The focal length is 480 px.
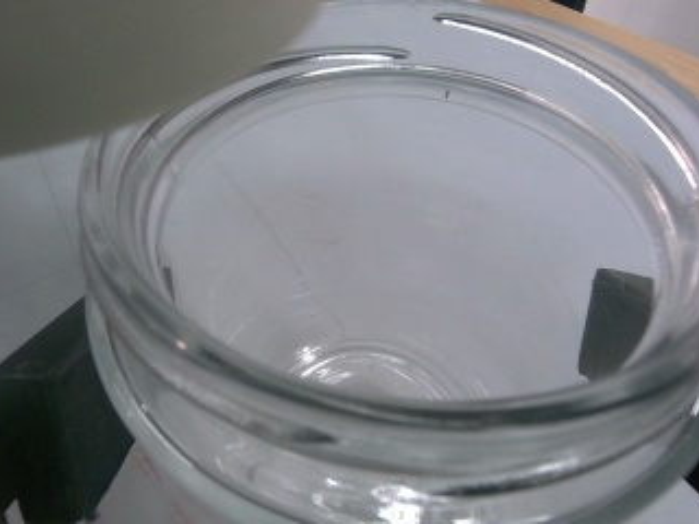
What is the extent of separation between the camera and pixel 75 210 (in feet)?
0.876

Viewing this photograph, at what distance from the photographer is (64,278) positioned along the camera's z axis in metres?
0.235

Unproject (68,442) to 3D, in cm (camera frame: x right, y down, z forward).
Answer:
(-3.8, 2.4, 6.2)

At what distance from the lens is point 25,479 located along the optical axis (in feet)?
0.203

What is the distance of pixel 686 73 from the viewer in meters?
0.367

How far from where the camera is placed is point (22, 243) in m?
0.252

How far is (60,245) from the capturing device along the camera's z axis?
0.250 m

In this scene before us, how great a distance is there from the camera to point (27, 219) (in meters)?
0.263

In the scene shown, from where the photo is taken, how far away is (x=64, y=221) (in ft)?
0.858

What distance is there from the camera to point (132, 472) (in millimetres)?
173
